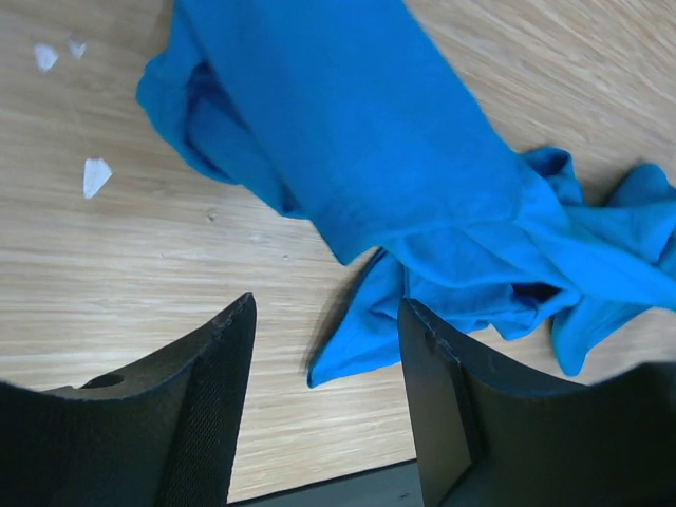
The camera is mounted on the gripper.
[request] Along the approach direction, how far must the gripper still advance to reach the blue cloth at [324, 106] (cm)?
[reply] 4.2 cm.
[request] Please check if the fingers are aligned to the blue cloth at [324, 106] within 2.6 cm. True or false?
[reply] False.
